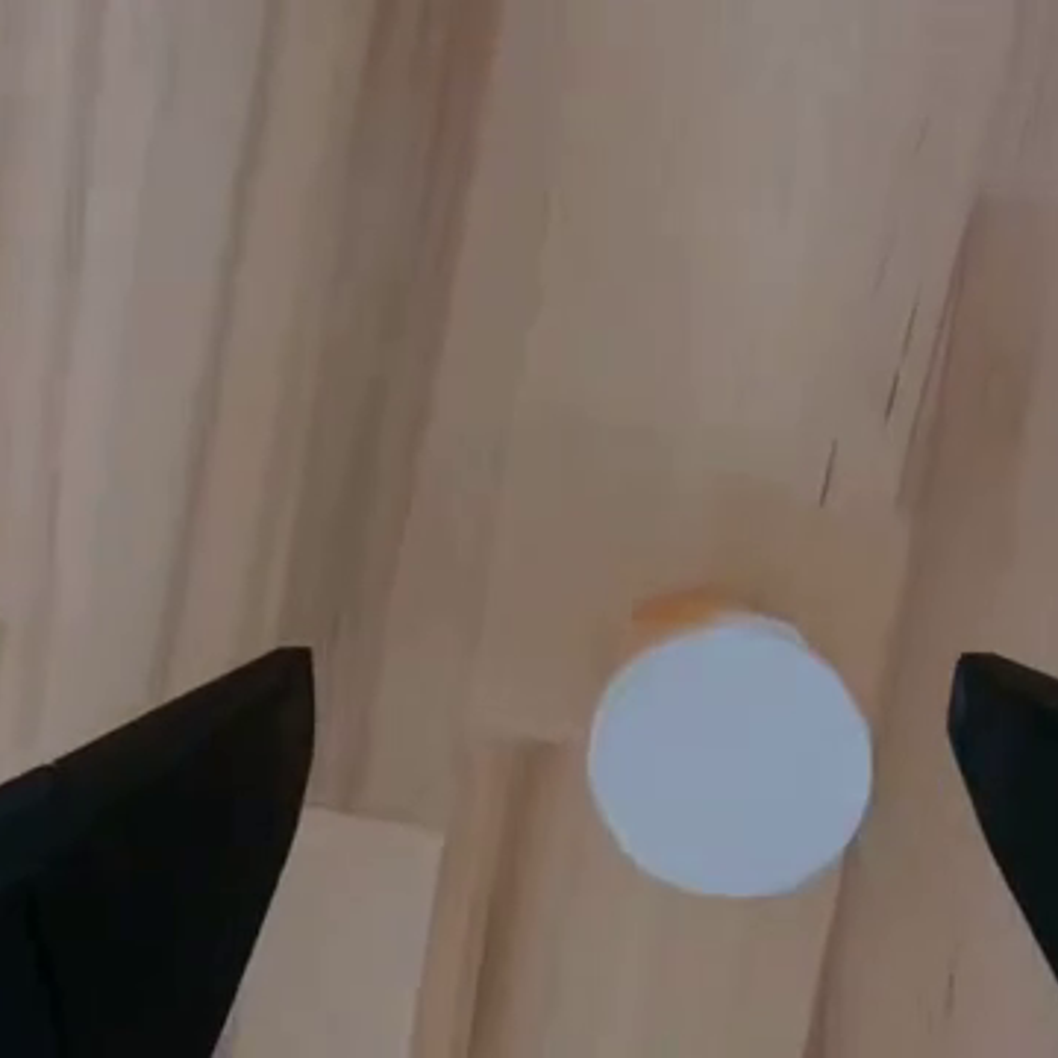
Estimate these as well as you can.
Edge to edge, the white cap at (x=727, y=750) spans 4.3cm.
